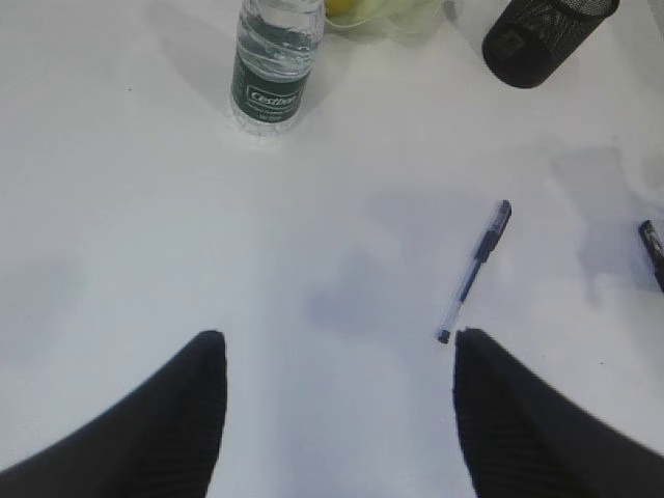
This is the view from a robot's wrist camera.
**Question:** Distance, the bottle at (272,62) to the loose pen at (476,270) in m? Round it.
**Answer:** 0.24

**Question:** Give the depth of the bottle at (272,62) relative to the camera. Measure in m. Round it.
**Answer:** 0.35

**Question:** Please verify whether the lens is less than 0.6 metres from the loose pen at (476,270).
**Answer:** yes

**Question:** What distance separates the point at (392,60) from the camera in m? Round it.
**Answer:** 0.50

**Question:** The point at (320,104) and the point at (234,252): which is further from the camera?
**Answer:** point at (320,104)

